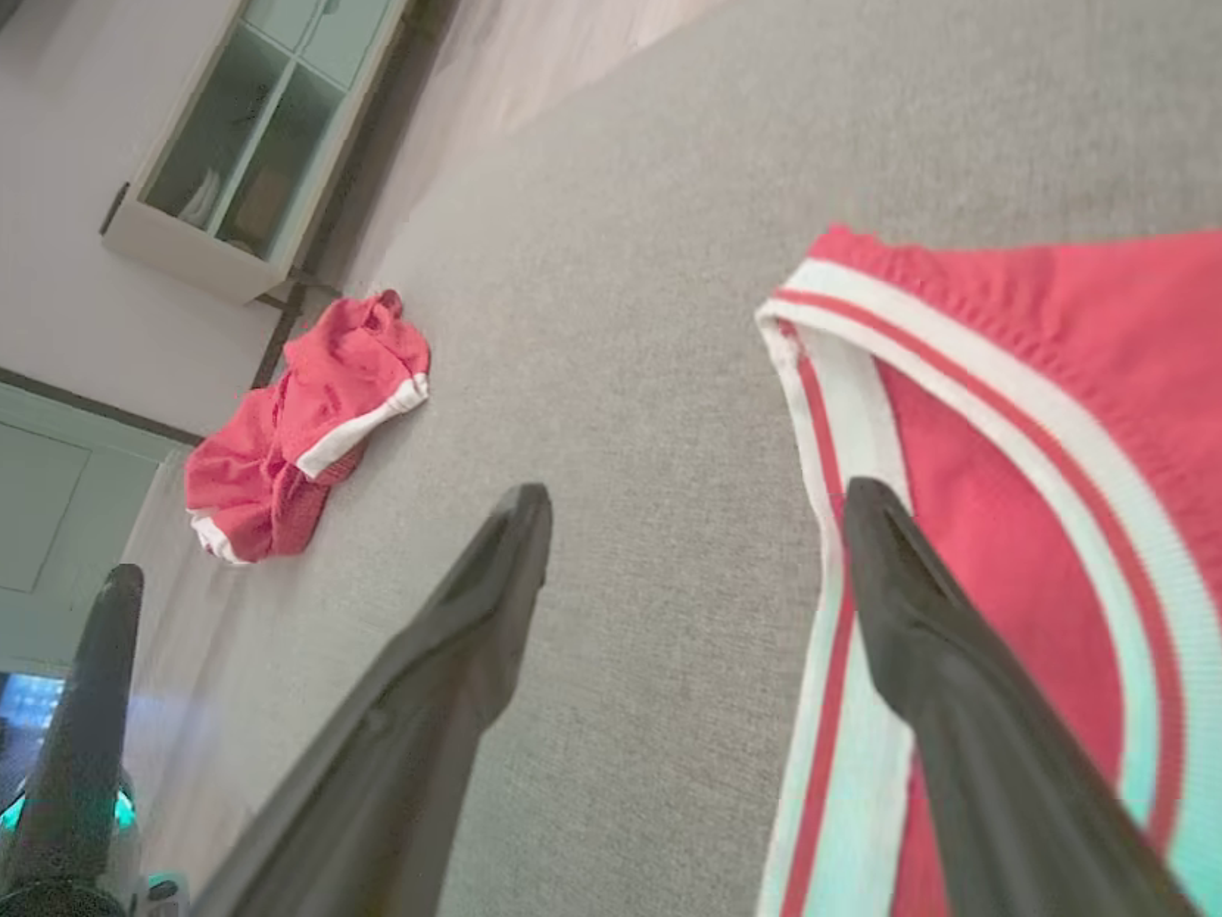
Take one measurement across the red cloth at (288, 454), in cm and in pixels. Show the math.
Real span ≈ 19.2 cm
Opposite edges: (207, 547), (405, 321)
Span in pixels = √((405 − 207)² + (547 − 321)²) = 300 px
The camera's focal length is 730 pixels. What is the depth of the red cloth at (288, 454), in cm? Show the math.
Depth = focal length × real span / span in pixels = 730 × 19.2 / 300 = 46.7 cm
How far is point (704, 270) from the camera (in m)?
0.266
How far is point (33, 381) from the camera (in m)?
1.679
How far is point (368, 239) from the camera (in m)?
1.951
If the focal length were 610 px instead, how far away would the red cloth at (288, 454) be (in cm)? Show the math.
Depth = focal length × real span / span in pixels = 610 × 19.2 / 300 = 39.0 cm
